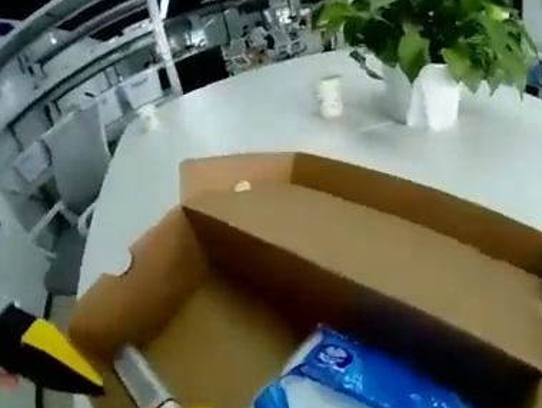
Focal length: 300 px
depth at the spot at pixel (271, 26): 513.0 cm
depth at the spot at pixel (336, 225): 23.2 cm
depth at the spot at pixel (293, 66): 128.5 cm
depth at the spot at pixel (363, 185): 30.0 cm
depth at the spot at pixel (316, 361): 14.5 cm
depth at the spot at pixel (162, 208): 47.0 cm
